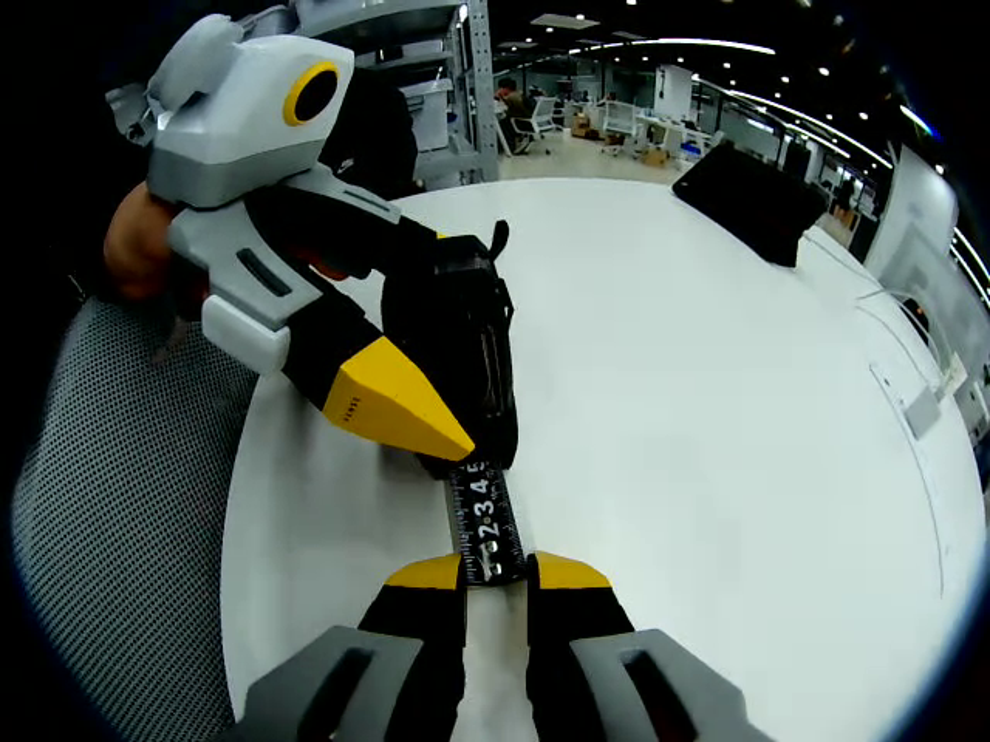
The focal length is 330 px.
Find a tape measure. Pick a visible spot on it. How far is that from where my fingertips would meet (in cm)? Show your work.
Where the fingertips would meet: pixel (507, 541), depth ≈ 12.5 cm
Tape measure: pixel (483, 521), depth ≈ 11.3 cm
Forward = object depth − fingertip depth = 11.3 − 12.5 = -1.2 cm
Right of the fingertips ≈ -0.9 cm
Down from the fingertips ≈ -1.5 cm
Straight-line distance = √(forward² + right² + down²) = √((-1.2)² + (-0.9)² + (-1.5)²) = 2.1 cm
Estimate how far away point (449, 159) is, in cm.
75.6
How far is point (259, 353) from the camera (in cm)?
7.6
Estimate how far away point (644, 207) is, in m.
0.36
